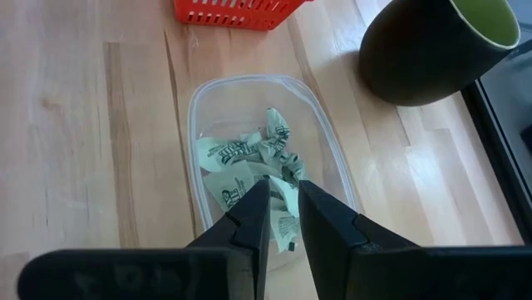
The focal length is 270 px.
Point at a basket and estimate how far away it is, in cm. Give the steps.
Location: (258, 15)
Edge pixels: (176, 15), (288, 15)
Span in the image = 288 - 176 = 112 px
Real span: about 9.2 cm
Depth = focal length * real span / span in the image = 270 * 9.2 / 112 = 22.2 cm
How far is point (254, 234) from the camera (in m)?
0.065
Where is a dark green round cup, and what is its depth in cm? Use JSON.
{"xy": [436, 41], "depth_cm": 20.4}
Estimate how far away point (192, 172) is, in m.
0.191
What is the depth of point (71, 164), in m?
0.165
